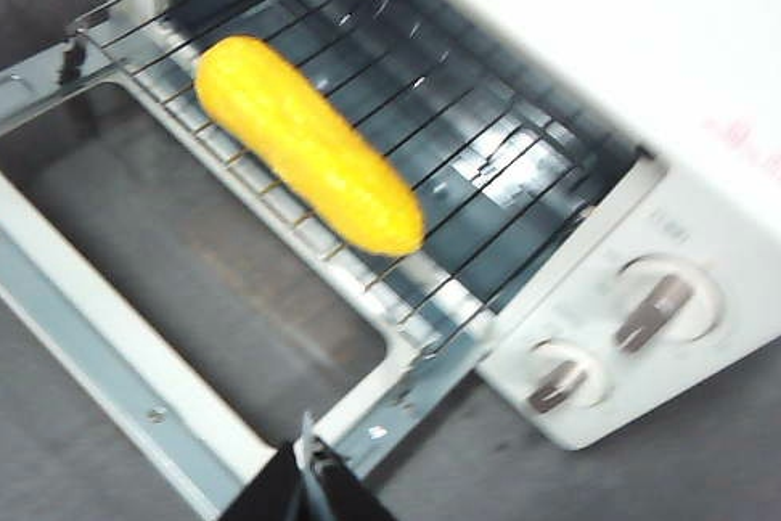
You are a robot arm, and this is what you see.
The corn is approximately 3.9 centimetres in width.
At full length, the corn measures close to 13.2 centimetres.
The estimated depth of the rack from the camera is 45.8 centimetres.
